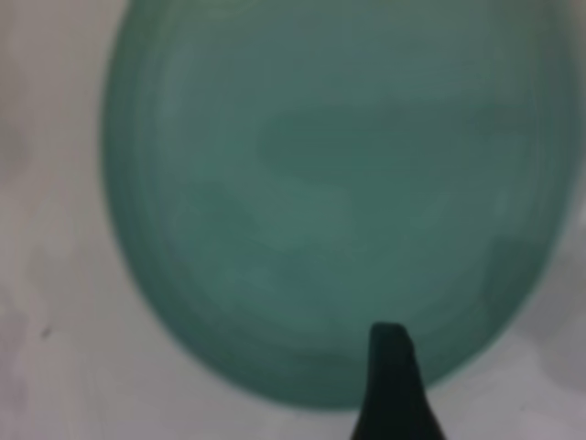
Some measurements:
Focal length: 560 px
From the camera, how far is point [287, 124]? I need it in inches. 9 in.
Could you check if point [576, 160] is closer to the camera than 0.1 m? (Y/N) N.
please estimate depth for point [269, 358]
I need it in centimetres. 24 cm.
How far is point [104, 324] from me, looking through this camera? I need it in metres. 0.30 m.
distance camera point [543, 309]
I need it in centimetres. 19 cm.
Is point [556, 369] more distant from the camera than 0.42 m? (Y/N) N.
